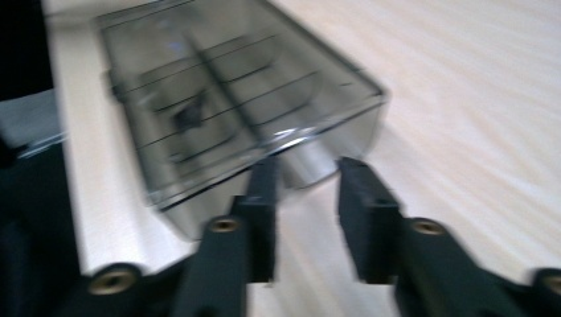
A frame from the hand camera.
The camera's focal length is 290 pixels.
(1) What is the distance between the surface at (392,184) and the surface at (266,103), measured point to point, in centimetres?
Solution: 10.7
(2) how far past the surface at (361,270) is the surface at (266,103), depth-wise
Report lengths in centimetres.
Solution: 14.0
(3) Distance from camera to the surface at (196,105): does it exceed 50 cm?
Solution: no
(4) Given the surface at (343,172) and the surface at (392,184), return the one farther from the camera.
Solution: surface at (392,184)
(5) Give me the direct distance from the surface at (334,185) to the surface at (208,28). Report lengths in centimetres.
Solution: 18.5
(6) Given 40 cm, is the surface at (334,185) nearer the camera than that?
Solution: yes
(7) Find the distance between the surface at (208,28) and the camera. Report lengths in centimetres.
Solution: 25.7
